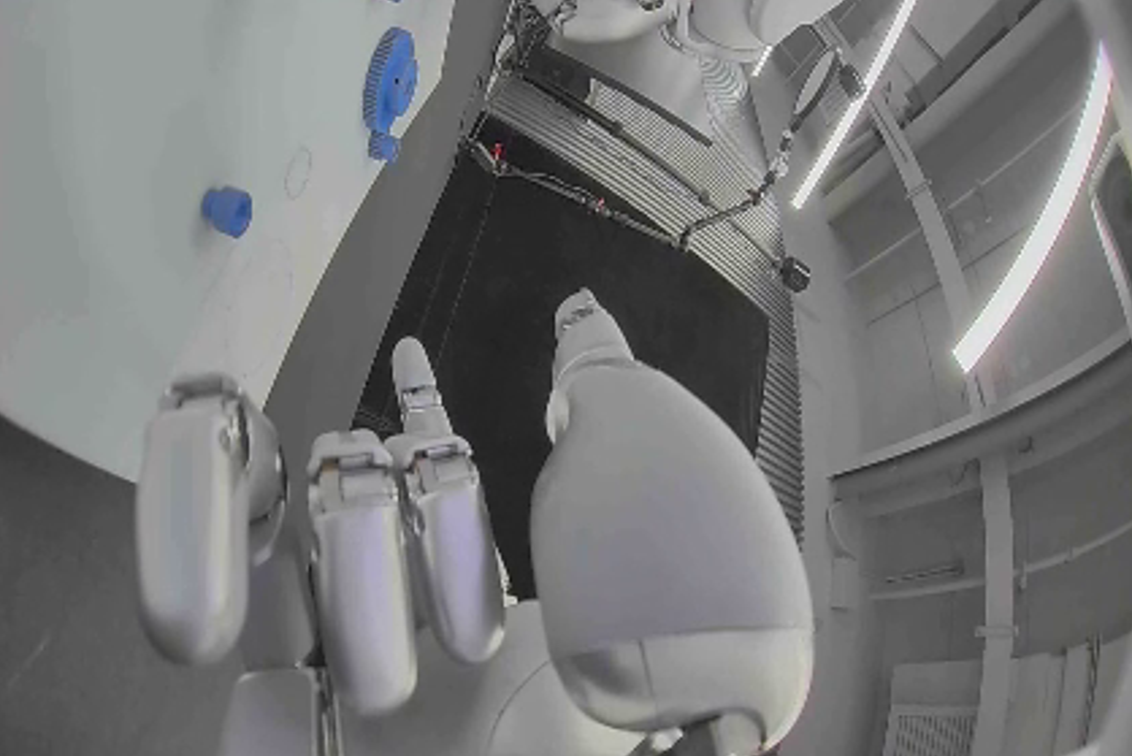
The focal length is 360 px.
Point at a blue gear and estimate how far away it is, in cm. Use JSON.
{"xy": [391, 79], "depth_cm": 20.0}
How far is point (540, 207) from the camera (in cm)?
103.3
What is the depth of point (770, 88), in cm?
283.9
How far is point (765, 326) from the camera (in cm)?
131.4
